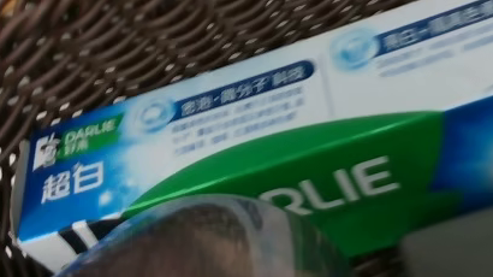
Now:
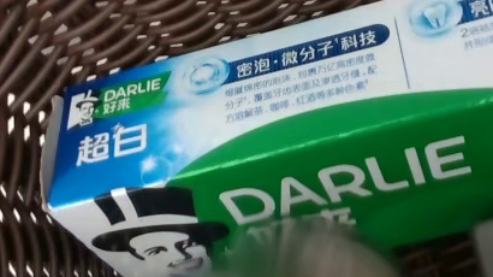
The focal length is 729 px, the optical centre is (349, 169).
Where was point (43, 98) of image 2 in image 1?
[12, 142]
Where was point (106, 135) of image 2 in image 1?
[67, 174]
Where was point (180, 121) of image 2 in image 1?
[133, 157]
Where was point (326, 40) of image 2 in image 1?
[260, 77]
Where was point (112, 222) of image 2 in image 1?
[77, 251]
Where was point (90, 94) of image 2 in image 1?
[53, 137]
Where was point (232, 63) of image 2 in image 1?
[178, 102]
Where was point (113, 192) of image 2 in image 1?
[74, 225]
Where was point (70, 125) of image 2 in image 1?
[35, 167]
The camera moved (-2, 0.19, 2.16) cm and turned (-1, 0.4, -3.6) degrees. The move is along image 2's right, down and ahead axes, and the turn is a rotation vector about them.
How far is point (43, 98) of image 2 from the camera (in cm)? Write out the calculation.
Same point in image 1: (12, 142)
Lens distortion: small
Without the rotation = (12, 142) rotated by (1, -0.4, 3.6) degrees = (8, 108)
Shift in x = 8 − 43 = -35 px
Pixels from centre = 8 − 349 = -341 px
Depth = (focal length × move right − pixels from centre × move ahead) / shift = (729 × (-2) − (-341) × 2.16) / (-35) = (-1458 − (-736.56)) / (-35) = -721.44 / (-35) = 20.6 cm
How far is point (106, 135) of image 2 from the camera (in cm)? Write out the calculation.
Same point in image 1: (67, 174)
Lens distortion: small
Without the rotation = (67, 174) rotated by (1, -0.4, 3.6) degrees = (62, 143)
Shift in x = 62 − 106 = -44 px
Pixels from centre = 62 − 349 = -287 px
Depth = (focal length × move right − pixels from centre × move ahead) / shift = (729 × (-2) − (-287) × 2.16) / (-44) = (-1458 − (-619.92)) / (-44) = -838.08 / (-44) = 19.0 cm
